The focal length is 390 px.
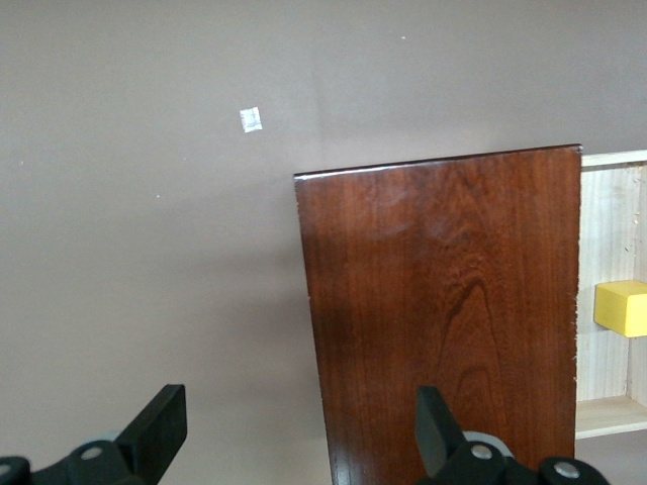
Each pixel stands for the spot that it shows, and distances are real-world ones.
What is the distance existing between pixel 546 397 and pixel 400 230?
0.760 ft

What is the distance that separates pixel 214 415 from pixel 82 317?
0.249 metres

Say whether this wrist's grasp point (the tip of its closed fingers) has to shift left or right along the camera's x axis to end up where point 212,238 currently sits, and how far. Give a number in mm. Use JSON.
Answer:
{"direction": "left", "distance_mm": 152}

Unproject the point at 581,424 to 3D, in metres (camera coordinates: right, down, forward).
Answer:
(0.300, 0.209, 0.456)

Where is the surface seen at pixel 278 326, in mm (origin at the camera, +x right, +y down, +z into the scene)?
(-72, 120, 589)

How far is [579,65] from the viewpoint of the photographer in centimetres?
53.1

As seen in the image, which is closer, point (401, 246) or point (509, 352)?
point (401, 246)

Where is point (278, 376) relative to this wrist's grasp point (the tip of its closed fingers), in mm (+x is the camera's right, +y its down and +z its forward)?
(-64, 138, 440)

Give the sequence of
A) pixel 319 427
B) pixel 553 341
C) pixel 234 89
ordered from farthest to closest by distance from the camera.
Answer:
pixel 319 427, pixel 234 89, pixel 553 341

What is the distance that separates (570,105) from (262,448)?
69.0cm

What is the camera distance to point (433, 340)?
0.374 meters

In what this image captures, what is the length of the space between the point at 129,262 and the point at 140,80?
250mm

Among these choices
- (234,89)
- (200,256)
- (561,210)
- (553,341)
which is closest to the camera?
(561,210)

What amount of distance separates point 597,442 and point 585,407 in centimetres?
24.2

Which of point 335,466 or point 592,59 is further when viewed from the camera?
point 592,59

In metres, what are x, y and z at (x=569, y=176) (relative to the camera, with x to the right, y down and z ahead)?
(0.218, -0.063, 0.349)

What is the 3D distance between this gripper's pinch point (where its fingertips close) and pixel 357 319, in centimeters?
20.6

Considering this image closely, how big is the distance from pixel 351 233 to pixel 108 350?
0.454 meters

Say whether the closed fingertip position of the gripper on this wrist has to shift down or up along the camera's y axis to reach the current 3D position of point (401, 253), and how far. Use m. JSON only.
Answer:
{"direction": "up", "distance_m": 0.057}

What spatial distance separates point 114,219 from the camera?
0.549m

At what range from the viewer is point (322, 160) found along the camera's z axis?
1.783 feet

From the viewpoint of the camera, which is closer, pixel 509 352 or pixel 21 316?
pixel 509 352

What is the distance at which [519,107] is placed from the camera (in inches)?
21.21

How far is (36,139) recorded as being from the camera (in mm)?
524

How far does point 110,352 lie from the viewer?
0.587 m

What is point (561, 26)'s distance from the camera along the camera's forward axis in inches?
20.51

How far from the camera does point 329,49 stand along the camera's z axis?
0.516 metres
